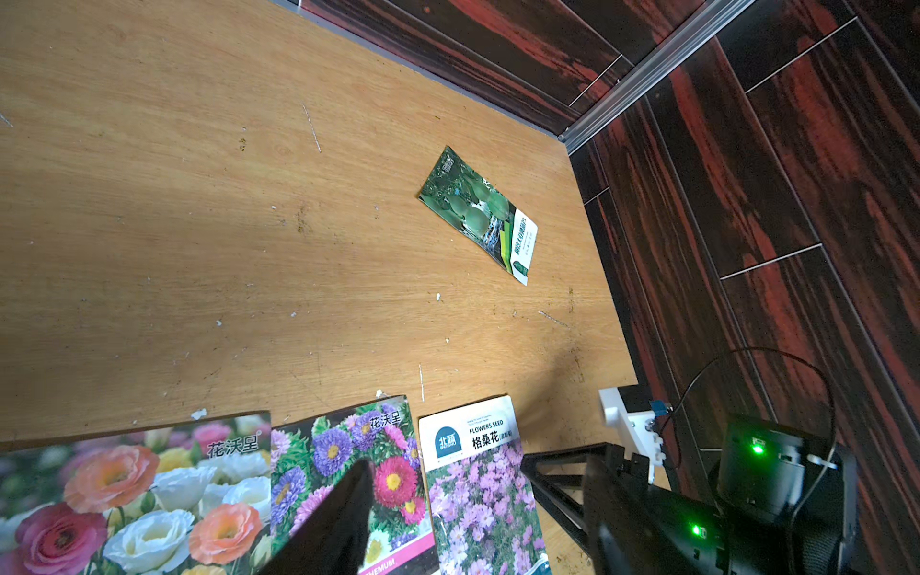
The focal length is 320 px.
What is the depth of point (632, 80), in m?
0.569
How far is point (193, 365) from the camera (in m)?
0.214
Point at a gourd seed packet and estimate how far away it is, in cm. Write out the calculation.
Location: (461, 196)
Opposite edges: (432, 171), (532, 255)
Apparent span = √((532 - 432)² + (255 - 171)²) = 131 px
Actual span ≈ 17.4 cm
Distance = focal length × actual span / apparent span = 320 × 17.4 / 131 = 42.5 cm
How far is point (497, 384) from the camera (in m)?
0.355
